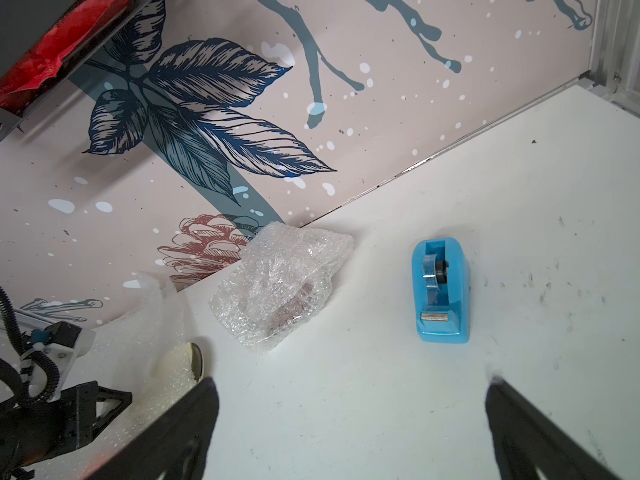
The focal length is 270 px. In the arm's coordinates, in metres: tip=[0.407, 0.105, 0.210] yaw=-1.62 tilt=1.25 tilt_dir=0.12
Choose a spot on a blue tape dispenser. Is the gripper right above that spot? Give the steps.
Blue tape dispenser: pixel (441, 291)
Where the gripper would land: (457, 459)
Error right in the image ~ 0.023 m (as if seen from straight overhead; perspective puts the point's pixel left of the landing spot)
Error up in the image ~ 0.128 m
Image right, in the arm's axes = (cos(yaw), sin(yaw)) = (cos(-1.62), sin(-1.62)) = (-0.049, -0.999)
Image up, in the arm's axes = (-sin(yaw), cos(yaw)) = (0.999, -0.049)
Move = error right * image right + error up * image up = 0.023 * (-0.049, -0.999) + 0.128 * (0.999, -0.049) = (0.127, -0.029) m
Target = tip + move = (0.407, 0.105) + (0.127, -0.029) = (0.534, 0.076) m
Length of the move = sqrt(0.127**2 + (-0.029)**2) = 0.130 m
Lined up (within 0.02 m)? 0.130 >= 0.02, so no
